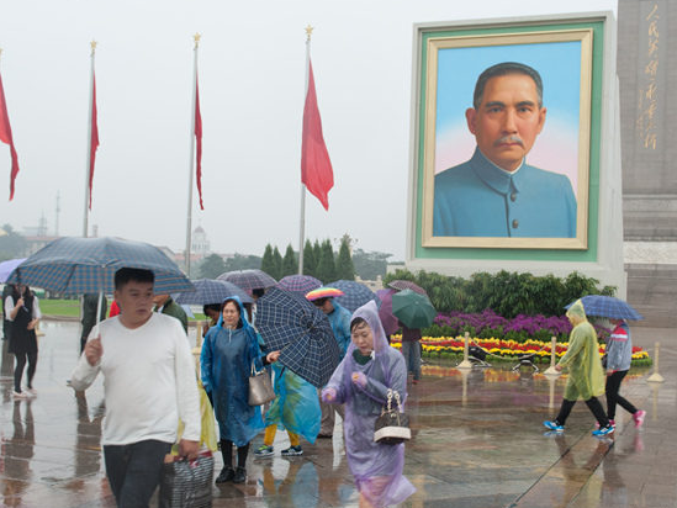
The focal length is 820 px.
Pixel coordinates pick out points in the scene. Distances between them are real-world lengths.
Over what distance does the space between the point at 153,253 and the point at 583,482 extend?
4.27 m

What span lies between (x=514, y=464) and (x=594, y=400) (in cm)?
181

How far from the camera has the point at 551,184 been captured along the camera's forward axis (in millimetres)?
19157

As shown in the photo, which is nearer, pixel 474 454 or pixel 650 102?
pixel 474 454

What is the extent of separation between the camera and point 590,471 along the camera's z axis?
7.13m

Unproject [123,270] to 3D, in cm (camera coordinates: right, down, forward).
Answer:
(-105, 8, 418)

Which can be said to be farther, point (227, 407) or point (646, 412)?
point (646, 412)

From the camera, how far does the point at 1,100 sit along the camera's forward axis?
2508 centimetres

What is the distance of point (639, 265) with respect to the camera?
3923cm

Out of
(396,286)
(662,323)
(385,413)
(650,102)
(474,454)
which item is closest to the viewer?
(385,413)

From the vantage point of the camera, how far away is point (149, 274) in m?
4.21

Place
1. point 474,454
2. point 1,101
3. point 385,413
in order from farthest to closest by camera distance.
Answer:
point 1,101 > point 474,454 > point 385,413

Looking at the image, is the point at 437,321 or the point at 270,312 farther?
the point at 437,321

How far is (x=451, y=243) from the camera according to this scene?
20.2 m

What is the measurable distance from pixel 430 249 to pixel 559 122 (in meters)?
4.42

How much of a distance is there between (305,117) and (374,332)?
1710cm

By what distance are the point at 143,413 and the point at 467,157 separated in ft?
55.3

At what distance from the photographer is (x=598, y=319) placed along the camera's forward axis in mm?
17460

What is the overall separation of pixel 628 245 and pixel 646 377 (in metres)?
26.3

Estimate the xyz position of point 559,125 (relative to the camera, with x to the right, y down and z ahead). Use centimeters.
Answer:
(527, -309, 1925)

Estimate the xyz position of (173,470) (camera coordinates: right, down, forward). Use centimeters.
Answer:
(-80, 106, 407)

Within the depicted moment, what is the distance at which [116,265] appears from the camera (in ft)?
14.7

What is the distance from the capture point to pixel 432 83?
2062 cm
